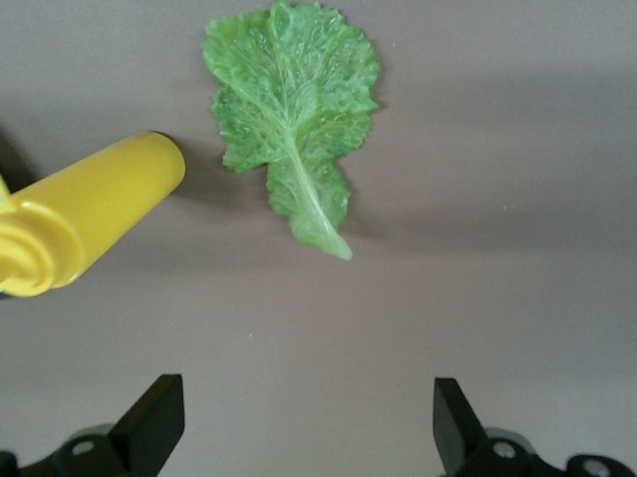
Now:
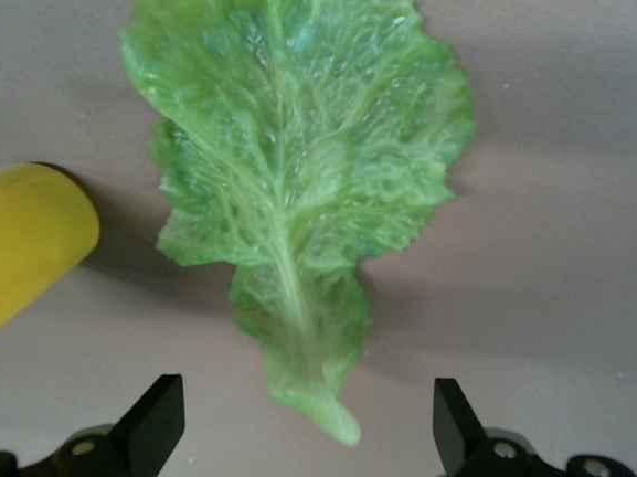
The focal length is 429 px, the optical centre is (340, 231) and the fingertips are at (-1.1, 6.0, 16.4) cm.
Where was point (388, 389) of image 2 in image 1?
[369, 247]
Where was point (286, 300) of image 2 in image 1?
[298, 177]
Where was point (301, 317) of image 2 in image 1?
[308, 185]
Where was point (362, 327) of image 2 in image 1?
[343, 196]
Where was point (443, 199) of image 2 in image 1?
[371, 107]
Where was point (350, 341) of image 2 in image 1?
[338, 204]
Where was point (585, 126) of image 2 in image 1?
[438, 57]
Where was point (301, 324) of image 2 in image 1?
[309, 188]
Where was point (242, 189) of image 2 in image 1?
[266, 121]
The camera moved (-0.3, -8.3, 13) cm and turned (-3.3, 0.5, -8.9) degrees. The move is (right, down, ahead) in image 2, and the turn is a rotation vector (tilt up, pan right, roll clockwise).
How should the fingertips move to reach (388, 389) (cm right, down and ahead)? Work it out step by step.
Same point in image 1: (369, 247)
Lens distortion: small
Corrected for the turn = (369, 247) rotated by (3.3, -0.5, 8.9) degrees = (364, 226)
Parallax in y = 226 - 389 = -163 px
Pixels from centre = 226 - 231 = -5 px
Depth = (focal length × move down - pixels from centre × move ahead) / parallax = (429 × (-8.3) - (-5) × 13) / (-163) = (-3560.7 - (-65)) / (-163) = -3495.7 / (-163) = 21.4 cm
Right of the camera = (x - centre x) × depth / focal length = (388 - 340) × 21.4 / 429 = 2.4 cm
Down from the camera = (y - centre y) × depth / focal length = (389 - 231) × 21.4 / 429 = 7.9 cm
Offset = (right, down, depth) - fingertips = (2.4, 7.9, 21.4) - (-1.1, 6.0, 16.4) = (3.5, 1.9, 5.0) cm
Would the fingertips close on that exact spot? no
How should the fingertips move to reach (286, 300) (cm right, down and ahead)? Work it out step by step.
Same point in image 1: (298, 177)
Lens distortion: small
Corrected for the turn = (298, 177) rotated by (3.3, -0.5, 8.9) degrees = (305, 146)
Parallax in y = 146 - 300 = -154 px
Pixels from centre = 146 - 231 = -85 px
Depth = (focal length × move down - pixels from centre × move ahead) / parallax = (429 × (-8.3) - (-85) × 13) / (-154) = (-3560.7 - (-1105)) / (-154) = -2455.7 / (-154) = 15.9 cm
Right of the camera = (x - centre x) × depth / focal length = (286 - 340) × 15.9 / 429 = -2.0 cm
Down from the camera = (y - centre y) × depth / focal length = (300 - 231) × 15.9 / 429 = 2.6 cm
Offset = (right, down, depth) - fingertips = (-2.0, 2.6, 15.9) - (-1.1, 6.0, 16.4) = (-0.9, -3.4, -0.5) cm
Would the fingertips close on that exact spot? no
